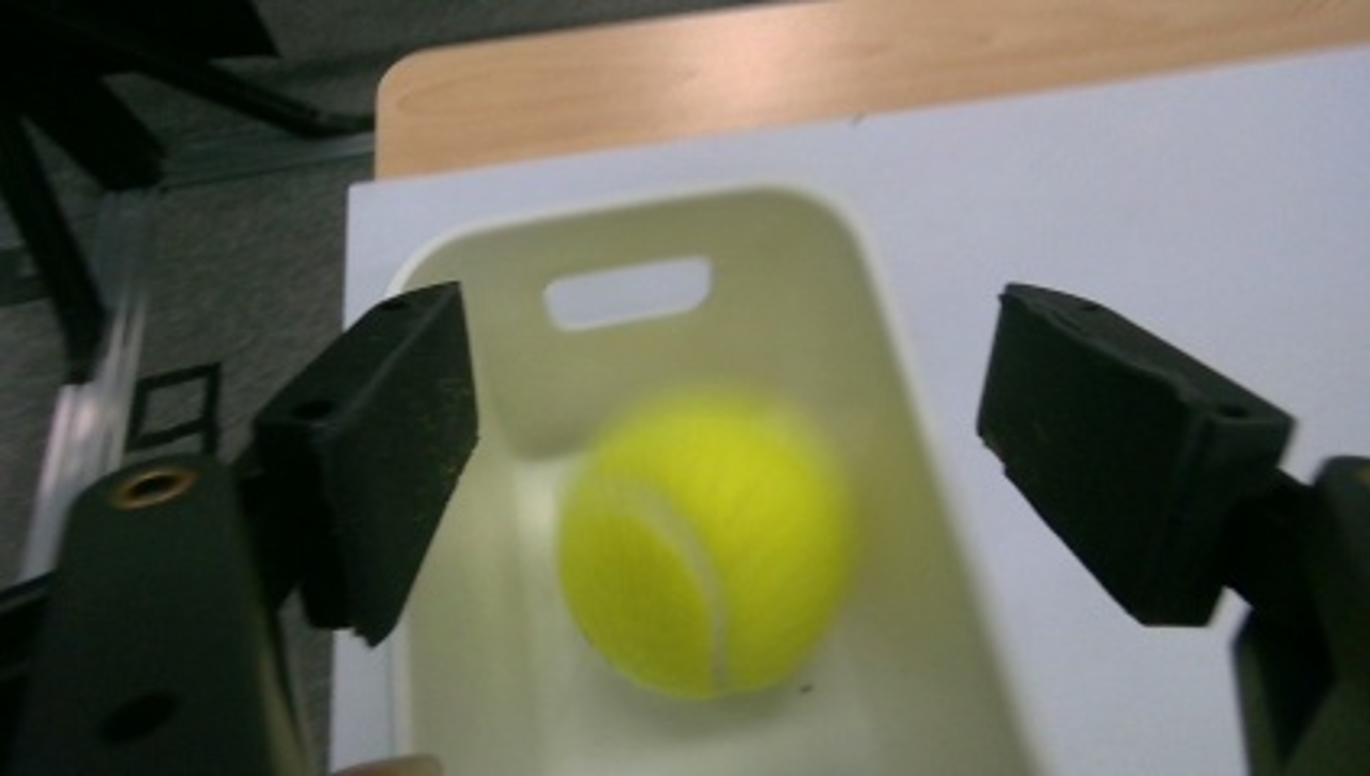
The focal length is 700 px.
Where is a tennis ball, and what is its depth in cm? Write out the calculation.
Location: (706, 538)
Endpoints: (560, 543), (854, 543)
Size in pixels = 854 - 560 = 294 px
Physical size ≈ 6.9 cm
Depth = focal length × physical size / size in pixels = 700 × 6.9 / 294 = 16.4 cm
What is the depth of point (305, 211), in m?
1.16
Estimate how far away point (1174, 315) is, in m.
0.24
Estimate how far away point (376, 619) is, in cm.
7.7
